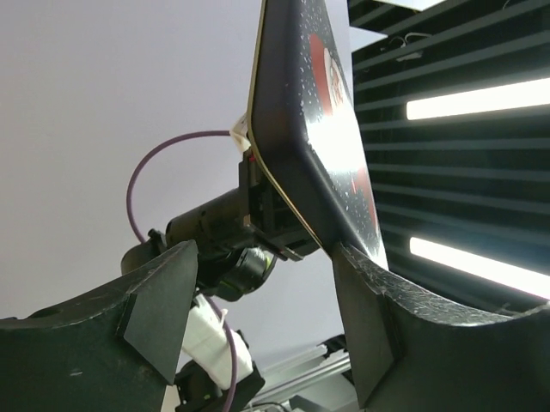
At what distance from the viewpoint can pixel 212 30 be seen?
0.743m

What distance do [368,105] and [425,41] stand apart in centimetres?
66.8

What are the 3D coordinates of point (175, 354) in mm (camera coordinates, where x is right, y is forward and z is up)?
(-37, 120, -52)

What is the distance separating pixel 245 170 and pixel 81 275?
1.885 feet

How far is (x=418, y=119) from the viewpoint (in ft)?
8.058

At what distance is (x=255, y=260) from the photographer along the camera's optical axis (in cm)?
37.7

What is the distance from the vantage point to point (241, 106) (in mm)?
802

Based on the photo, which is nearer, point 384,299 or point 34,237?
point 384,299

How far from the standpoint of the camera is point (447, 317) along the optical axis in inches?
2.51

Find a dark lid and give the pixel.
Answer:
(314, 138)

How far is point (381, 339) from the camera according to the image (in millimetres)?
83

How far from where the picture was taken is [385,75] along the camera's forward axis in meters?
2.719

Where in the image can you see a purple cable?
[131,188]

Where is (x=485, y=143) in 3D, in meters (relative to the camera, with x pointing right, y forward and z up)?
(1.336, 2.134, 0.431)

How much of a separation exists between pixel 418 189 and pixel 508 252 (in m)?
0.767

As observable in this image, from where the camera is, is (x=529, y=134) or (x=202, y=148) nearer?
(x=202, y=148)

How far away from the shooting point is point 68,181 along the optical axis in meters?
0.663

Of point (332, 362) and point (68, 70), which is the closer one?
point (68, 70)

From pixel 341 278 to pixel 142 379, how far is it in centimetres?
7.7
